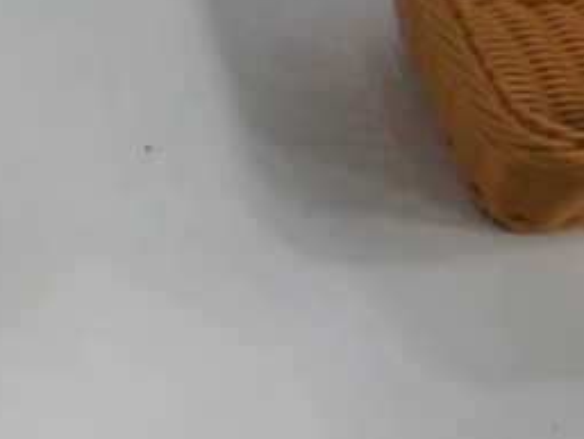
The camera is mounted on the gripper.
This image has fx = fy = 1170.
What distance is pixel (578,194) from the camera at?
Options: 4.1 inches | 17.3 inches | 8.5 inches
17.3 inches
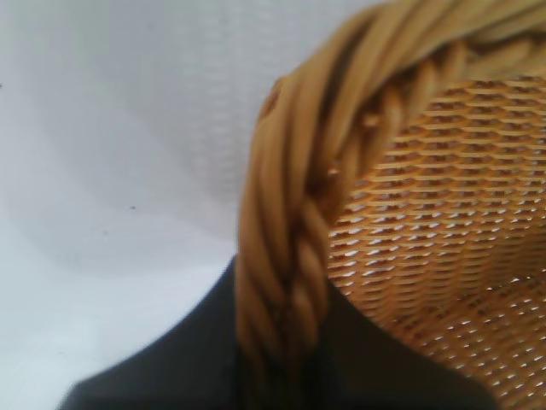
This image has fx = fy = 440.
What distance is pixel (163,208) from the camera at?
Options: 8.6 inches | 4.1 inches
8.6 inches
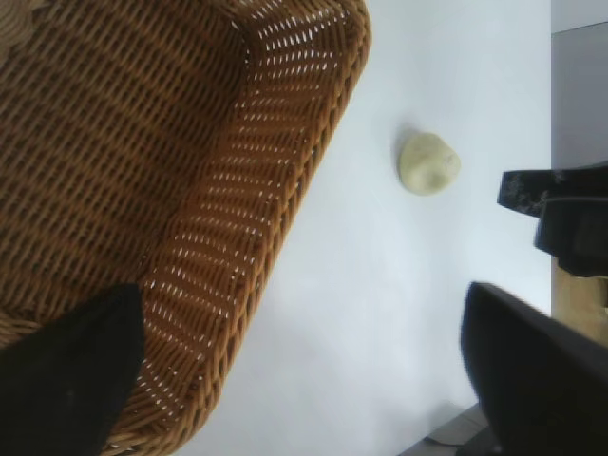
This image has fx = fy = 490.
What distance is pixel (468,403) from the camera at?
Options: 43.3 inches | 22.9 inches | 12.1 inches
22.9 inches
